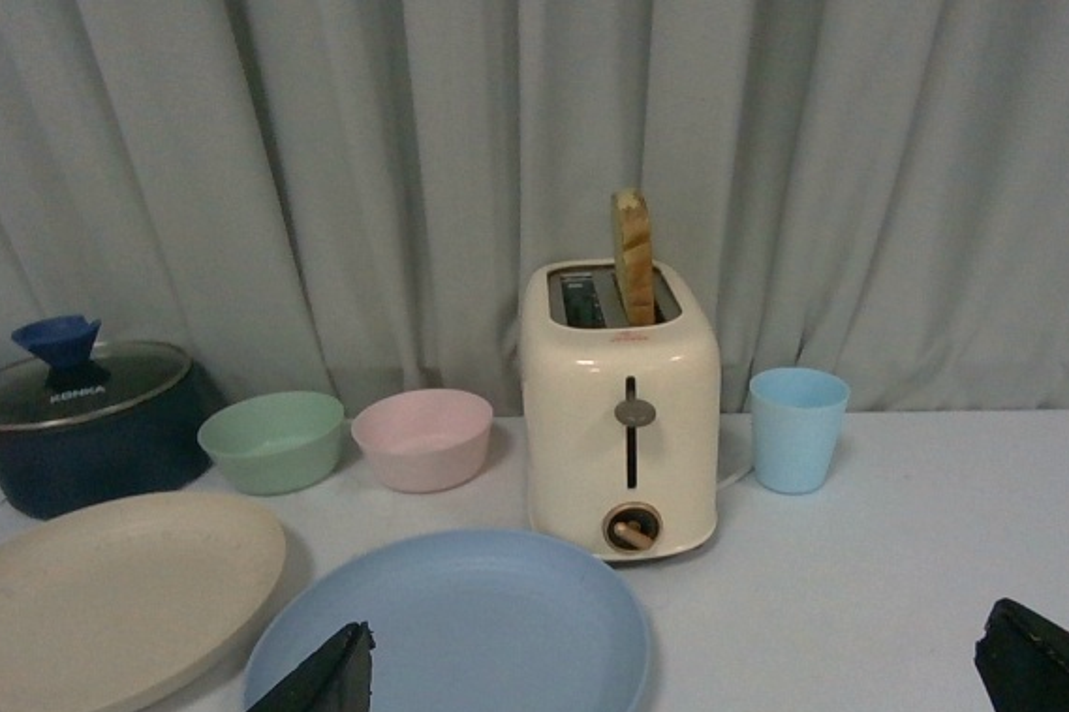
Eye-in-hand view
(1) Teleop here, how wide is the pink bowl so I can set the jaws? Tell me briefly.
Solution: Width-wise, the pink bowl comes in at 0.112 m.
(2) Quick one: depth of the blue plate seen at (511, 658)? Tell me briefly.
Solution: The distance from the camera to the blue plate seen at (511, 658) is 0.447 m.
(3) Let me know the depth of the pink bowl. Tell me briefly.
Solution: From where the picture was taken, the pink bowl is about 0.677 m away.
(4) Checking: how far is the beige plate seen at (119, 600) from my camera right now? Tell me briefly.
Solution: Looking through the camera, the beige plate seen at (119, 600) is about 0.501 m away.
